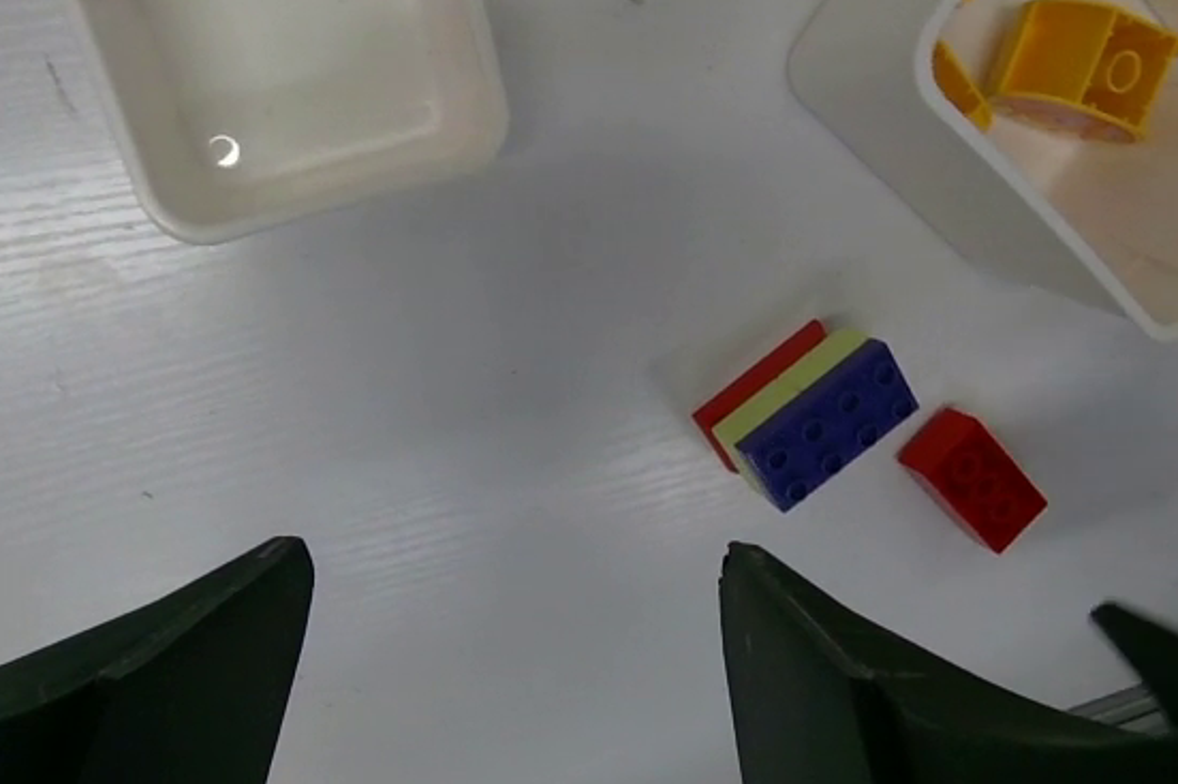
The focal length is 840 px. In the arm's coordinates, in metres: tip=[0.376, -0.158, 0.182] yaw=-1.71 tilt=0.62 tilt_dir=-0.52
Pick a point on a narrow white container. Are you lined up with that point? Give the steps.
Narrow white container: pixel (281, 84)
Spot straight below the gripper: (402, 376)
Offset right in the image ≈ -0.035 m
Offset up in the image ≈ 0.096 m
Image right, in the arm's axes = (cos(yaw), sin(yaw)) = (cos(-1.71), sin(-1.71)) = (-0.139, -0.990)
Image up, in the arm's axes = (-sin(yaw), cos(yaw)) = (0.990, -0.139)
Move = offset right × image right + offset up × image up = -0.035 × (-0.139, -0.990) + 0.096 × (0.990, -0.139) = (0.100, 0.021) m
Target = tip + move = (0.376, -0.158) + (0.100, 0.021) = (0.476, -0.137) m
Distance to move = √(0.100² + 0.021²) = 0.102 m
Lined up (within 0.02 m)? 0.102 ≥ 0.02, so no
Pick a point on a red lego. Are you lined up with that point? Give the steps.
Red lego: pixel (787, 353)
Spot straight below the gripper: (402, 376)
Offset right in the image ≈ 0.151 m
Offset up in the image ≈ 0.003 m
Image right, in the arm's axes = (cos(yaw), sin(yaw)) = (cos(-1.71), sin(-1.71)) = (-0.139, -0.990)
Image up, in the arm's axes = (-sin(yaw), cos(yaw)) = (0.990, -0.139)
Move = offset right × image right + offset up × image up = 0.151 × (-0.139, -0.990) + 0.003 × (0.990, -0.139) = (-0.018, -0.150) m
Target = tip + move = (0.376, -0.158) + (-0.018, -0.150) = (0.358, -0.308) m
Distance to move = √((-0.018)² + (-0.150)²) = 0.151 m
Lined up (within 0.02 m)? 0.151 ≥ 0.02, so no
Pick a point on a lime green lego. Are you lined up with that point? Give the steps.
Lime green lego: pixel (841, 342)
Spot straight below the gripper: (402, 376)
Offset right in the image ≈ 0.160 m
Offset up in the image ≈ 0.011 m
Image right, in the arm's axes = (cos(yaw), sin(yaw)) = (cos(-1.71), sin(-1.71)) = (-0.139, -0.990)
Image up, in the arm's axes = (-sin(yaw), cos(yaw)) = (0.990, -0.139)
Move = offset right × image right + offset up × image up = 0.160 × (-0.139, -0.990) + 0.011 × (0.990, -0.139) = (-0.011, -0.160) m
Target = tip + move = (0.376, -0.158) + (-0.011, -0.160) = (0.365, -0.318) m
Distance to move = √((-0.011)² + (-0.160)²) = 0.160 m
Lined up (within 0.02 m)? 0.160 ≥ 0.02, so no
